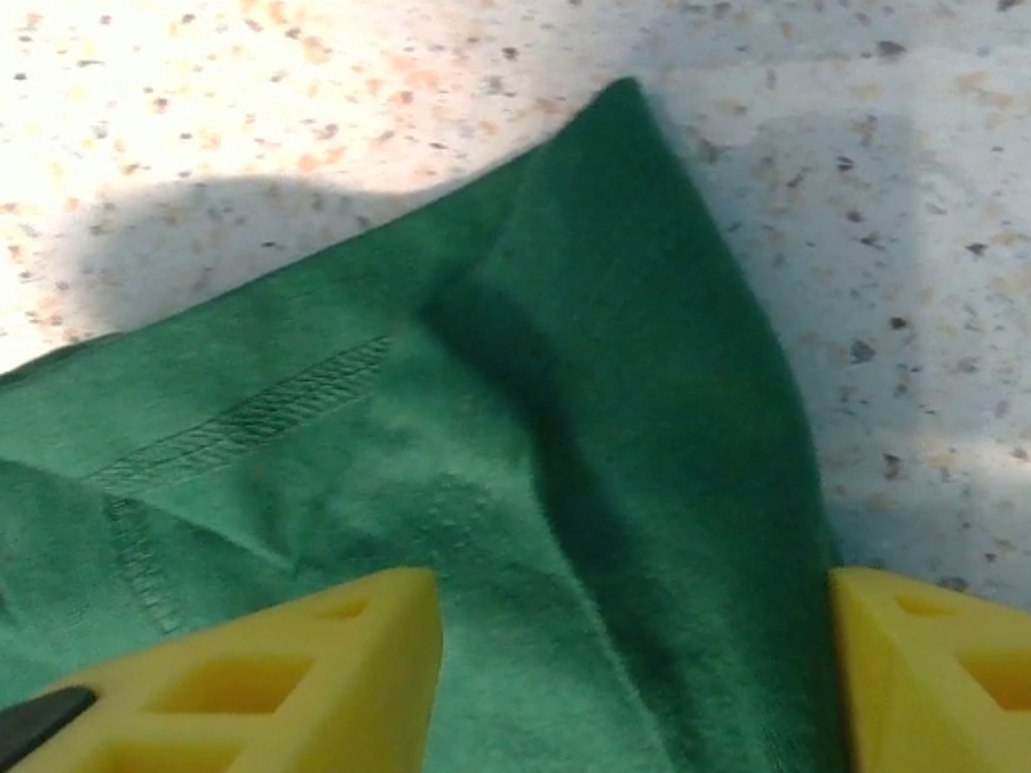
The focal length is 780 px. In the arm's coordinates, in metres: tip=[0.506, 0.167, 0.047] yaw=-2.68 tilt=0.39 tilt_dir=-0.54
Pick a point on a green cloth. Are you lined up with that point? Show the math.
Green cloth: at (523, 392)
Going straight down, the gripper lands at: (644, 568)
Gap right in the picture ≈ -0.018 m
Gap up in the picture ≈ 0.022 m
Picture right, in the arm's axes = (cos(yaw), sin(yaw)) = (cos(-2.68), sin(-2.68)) = (-0.895, -0.445)
Picture up, in the arm's axes = (-sin(yaw), cos(yaw)) = (0.445, -0.895)
Move = gap right × picture right + gap up × picture up = -0.018 × (-0.895, -0.445) + 0.022 × (0.445, -0.895) = (0.026, -0.012) m
Goal = tip + move = (0.506, 0.167) + (0.026, -0.012) = (0.532, 0.155) m
Distance to move = √(0.026² + (-0.012)²) = 0.029 m
Lined up (within 0.02 m)? 0.029 ≥ 0.02, so no
